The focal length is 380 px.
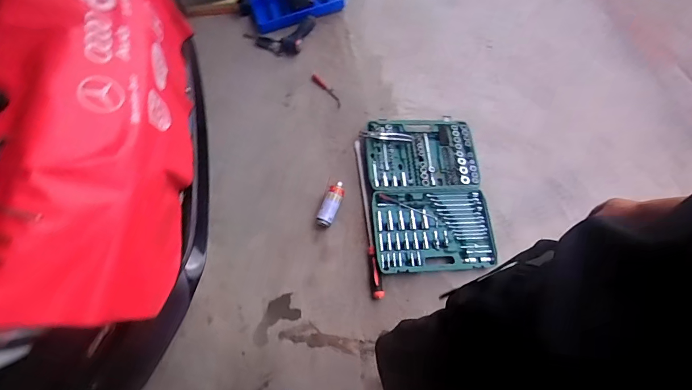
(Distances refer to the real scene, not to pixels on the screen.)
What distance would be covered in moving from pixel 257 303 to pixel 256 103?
31.29 inches

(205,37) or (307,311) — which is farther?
(205,37)

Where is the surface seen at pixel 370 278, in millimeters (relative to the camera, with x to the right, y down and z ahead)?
(91, 308, 1420)

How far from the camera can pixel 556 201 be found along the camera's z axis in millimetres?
1639

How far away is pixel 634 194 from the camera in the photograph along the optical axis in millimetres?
1902

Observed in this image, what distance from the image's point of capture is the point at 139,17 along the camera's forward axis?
0.991 meters

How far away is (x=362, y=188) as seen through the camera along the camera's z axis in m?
1.564

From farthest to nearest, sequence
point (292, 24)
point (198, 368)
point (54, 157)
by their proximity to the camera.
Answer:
point (292, 24), point (198, 368), point (54, 157)

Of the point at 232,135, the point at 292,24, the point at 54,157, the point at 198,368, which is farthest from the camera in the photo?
the point at 292,24

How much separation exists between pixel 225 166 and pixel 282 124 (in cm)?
29.3

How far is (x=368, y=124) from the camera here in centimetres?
159.0

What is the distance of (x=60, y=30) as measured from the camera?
853mm

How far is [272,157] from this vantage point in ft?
5.300

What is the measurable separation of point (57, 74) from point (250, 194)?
2.751 ft

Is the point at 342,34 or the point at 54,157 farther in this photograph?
the point at 342,34

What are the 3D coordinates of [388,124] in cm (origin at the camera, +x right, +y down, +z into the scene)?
(18.0, -29.7, 161.0)

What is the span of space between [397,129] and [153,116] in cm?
97.3

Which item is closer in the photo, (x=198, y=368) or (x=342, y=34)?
(x=198, y=368)

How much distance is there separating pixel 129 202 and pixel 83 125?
0.587 ft

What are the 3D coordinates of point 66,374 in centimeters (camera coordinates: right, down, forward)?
(-59.6, 38.3, 81.8)

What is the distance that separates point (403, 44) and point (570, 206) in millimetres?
1019

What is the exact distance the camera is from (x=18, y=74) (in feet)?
2.619

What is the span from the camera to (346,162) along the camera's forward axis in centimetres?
162.7
